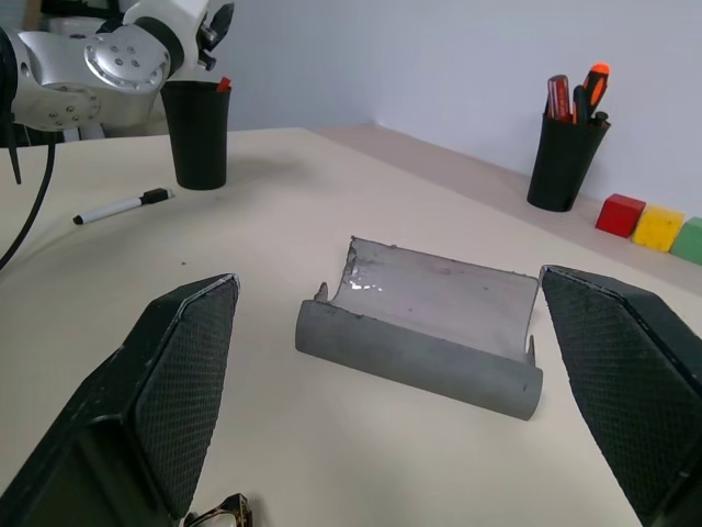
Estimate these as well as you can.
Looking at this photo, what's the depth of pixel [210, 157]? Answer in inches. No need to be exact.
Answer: 20in
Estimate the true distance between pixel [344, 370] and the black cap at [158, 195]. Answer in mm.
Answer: 318mm
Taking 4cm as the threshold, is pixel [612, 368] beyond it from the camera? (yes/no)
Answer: yes
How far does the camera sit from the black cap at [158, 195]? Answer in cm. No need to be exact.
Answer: 47cm
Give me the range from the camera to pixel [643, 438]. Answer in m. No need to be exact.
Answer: 0.07m
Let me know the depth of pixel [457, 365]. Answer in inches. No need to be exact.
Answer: 10in
